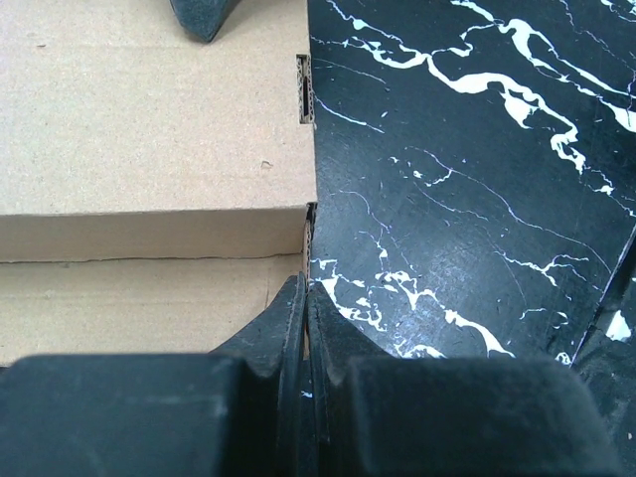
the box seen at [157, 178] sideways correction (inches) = left 2.0
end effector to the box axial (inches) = 0.7
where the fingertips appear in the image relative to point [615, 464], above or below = above
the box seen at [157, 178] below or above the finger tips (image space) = above
